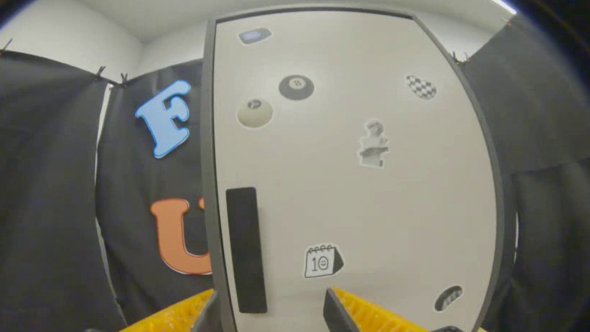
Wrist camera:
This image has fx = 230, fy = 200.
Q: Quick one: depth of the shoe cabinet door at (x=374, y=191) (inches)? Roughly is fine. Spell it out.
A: Nine inches
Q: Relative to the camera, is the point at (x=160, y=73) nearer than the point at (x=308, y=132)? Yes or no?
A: No
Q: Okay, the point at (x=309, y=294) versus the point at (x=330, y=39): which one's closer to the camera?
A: The point at (x=309, y=294)
